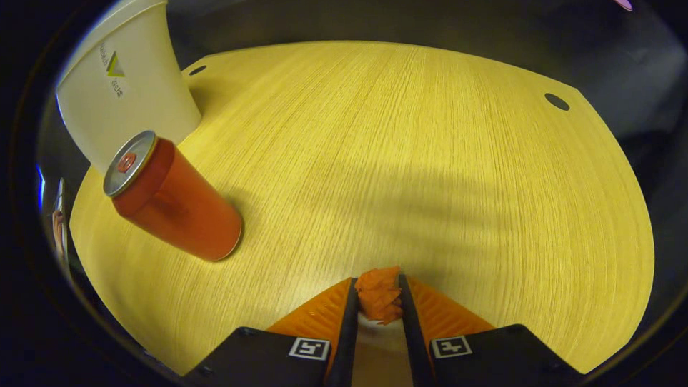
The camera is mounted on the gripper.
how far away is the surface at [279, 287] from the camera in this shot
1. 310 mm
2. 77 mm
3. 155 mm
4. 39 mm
3.
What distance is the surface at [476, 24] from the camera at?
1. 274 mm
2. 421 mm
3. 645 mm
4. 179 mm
1.
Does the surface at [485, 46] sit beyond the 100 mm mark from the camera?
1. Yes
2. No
1.
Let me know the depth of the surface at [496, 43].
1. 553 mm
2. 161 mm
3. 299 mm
3.
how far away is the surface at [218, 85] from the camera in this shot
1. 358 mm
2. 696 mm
1.
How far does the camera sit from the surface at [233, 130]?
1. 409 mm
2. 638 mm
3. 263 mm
3.
